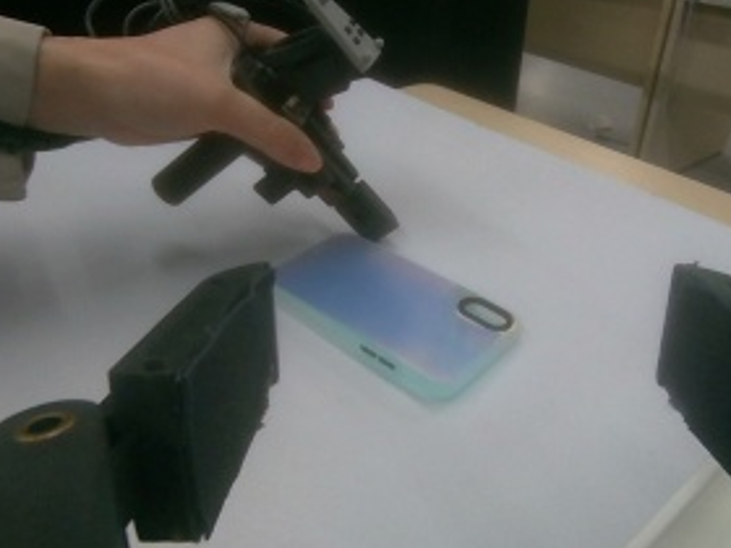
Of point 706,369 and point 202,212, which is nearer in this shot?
point 706,369

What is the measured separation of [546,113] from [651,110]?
29.79 inches

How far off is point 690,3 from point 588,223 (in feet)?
4.619

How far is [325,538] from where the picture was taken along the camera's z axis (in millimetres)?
218

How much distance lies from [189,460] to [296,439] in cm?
19.5

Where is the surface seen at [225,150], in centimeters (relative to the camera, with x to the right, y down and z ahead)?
(-8.4, -7.6, 35.2)

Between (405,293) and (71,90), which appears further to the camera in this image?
(405,293)

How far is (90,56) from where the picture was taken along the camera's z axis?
0.280m

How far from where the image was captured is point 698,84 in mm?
1492

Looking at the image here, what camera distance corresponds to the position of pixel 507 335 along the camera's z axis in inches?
12.11

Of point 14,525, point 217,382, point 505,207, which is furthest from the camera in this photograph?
point 505,207

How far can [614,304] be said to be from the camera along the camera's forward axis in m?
0.328

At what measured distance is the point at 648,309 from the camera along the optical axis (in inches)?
12.69

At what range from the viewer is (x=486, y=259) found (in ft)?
1.219

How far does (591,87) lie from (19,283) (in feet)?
8.913

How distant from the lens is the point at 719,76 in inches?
56.69

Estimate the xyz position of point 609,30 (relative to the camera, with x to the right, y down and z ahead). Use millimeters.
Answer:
(741, -741, 1635)

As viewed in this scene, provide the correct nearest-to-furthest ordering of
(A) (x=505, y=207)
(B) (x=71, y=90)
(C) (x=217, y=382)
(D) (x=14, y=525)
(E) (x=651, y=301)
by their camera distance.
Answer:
(D) (x=14, y=525)
(C) (x=217, y=382)
(B) (x=71, y=90)
(E) (x=651, y=301)
(A) (x=505, y=207)

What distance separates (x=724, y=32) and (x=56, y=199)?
1.605 m

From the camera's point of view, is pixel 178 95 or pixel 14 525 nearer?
pixel 14 525

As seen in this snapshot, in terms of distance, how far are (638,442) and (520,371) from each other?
64 mm

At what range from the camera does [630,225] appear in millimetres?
400

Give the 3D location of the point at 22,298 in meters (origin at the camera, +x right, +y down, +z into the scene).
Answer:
(-0.201, 0.014, 0.353)
